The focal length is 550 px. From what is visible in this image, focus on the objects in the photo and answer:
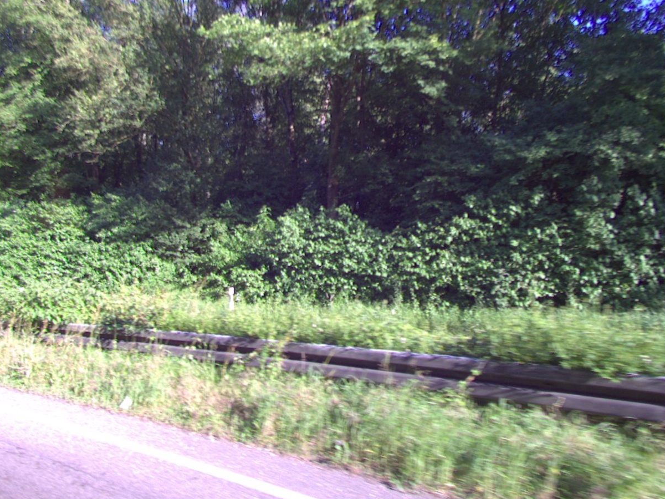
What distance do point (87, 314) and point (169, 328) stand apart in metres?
2.19

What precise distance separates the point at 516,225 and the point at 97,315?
11.6 m

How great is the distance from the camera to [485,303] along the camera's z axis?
49.5ft

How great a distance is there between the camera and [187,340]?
6.52 meters

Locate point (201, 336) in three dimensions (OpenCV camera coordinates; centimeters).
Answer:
(-152, 98, 629)

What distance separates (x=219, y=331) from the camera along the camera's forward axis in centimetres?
628

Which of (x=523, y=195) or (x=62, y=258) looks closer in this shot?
(x=523, y=195)

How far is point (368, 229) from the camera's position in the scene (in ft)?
61.5

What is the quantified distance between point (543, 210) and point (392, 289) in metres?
4.83

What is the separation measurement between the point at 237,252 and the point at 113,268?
236 inches

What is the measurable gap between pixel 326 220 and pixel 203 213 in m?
6.49

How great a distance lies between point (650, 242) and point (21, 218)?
3209 cm

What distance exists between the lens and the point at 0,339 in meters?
8.33

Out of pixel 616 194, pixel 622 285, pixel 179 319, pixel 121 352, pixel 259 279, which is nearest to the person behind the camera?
pixel 179 319

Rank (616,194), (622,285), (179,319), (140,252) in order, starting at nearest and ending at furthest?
(179,319) < (622,285) < (616,194) < (140,252)

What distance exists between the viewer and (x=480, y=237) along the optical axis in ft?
51.5

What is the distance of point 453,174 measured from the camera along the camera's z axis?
732 inches

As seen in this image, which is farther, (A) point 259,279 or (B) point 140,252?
(B) point 140,252

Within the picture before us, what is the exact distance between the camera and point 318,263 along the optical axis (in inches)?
735

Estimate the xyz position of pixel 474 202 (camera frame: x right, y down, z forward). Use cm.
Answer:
(398, -129, 1605)

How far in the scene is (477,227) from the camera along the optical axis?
52.5 feet

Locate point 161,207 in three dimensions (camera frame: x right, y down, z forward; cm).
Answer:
(-778, -185, 2476)
